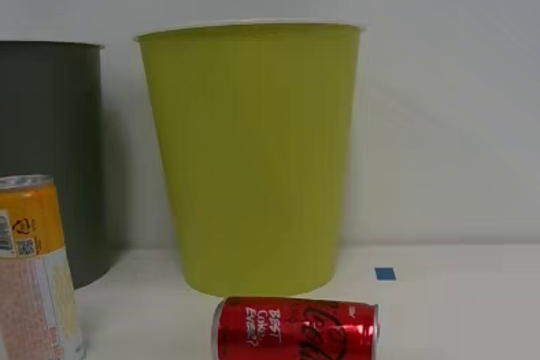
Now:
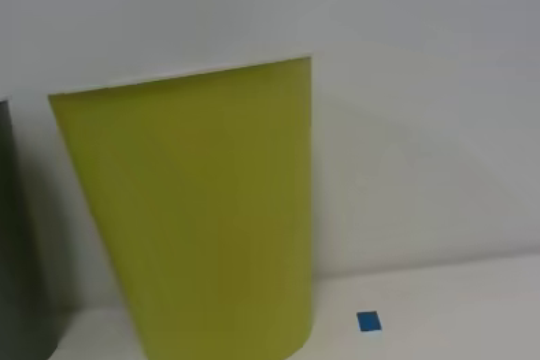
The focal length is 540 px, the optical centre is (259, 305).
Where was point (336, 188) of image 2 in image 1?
[367, 163]
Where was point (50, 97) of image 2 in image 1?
[138, 38]
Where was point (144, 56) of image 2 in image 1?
hidden
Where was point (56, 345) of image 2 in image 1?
[107, 270]
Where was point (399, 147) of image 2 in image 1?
[426, 132]
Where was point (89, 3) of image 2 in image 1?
out of view
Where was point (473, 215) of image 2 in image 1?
[487, 201]
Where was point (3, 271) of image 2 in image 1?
[77, 189]
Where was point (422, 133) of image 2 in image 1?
[448, 121]
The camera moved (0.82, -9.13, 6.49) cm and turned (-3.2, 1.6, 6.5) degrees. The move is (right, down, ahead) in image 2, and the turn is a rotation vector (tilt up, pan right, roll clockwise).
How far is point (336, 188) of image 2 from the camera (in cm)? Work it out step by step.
In image 1: (367, 163)
Lens distortion: small
Without the rotation = (367, 163) rotated by (3.2, -1.6, -6.5) degrees = (334, 120)
Parallax in y = 120 - 188 = -68 px
Pixels from centre = 120 - 305 = -185 px
Depth = (focal length · move down - pixels from centre · move ahead) / parallax = (540 · (-9.13) - (-185) · 6.49) / (-68) = (-4930.2 - (-1200.65)) / (-68) = -3729.55 / (-68) = 54.8 cm
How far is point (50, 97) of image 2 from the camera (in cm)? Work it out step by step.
In image 1: (138, 38)
Lens distortion: small
Without the rotation = (138, 38) rotated by (3.2, -1.6, -6.5) degrees = (86, 14)
Parallax in y = 14 - 97 = -83 px
Pixels from centre = 14 - 305 = -291 px
Depth = (focal length · move down - pixels from centre · move ahead) / parallax = (540 · (-9.13) - (-291) · 6.49) / (-83) = (-4930.2 - (-1888.59)) / (-83) = -3041.61 / (-83) = 36.6 cm
